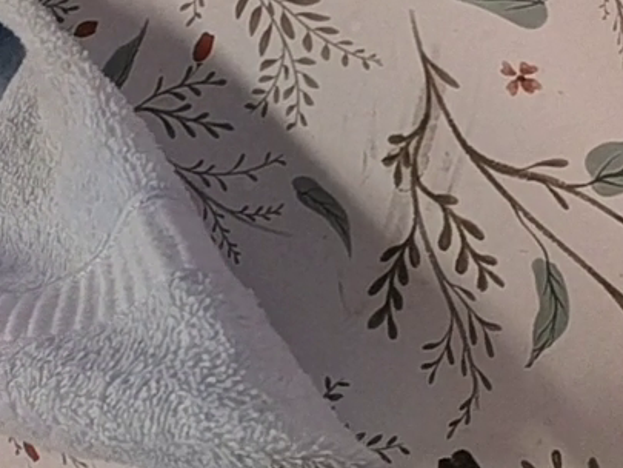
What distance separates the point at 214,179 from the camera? Approximately 14.6 centimeters.
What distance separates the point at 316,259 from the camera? Approximately 13.9 centimeters.
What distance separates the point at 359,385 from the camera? Approximately 13.4 centimeters.
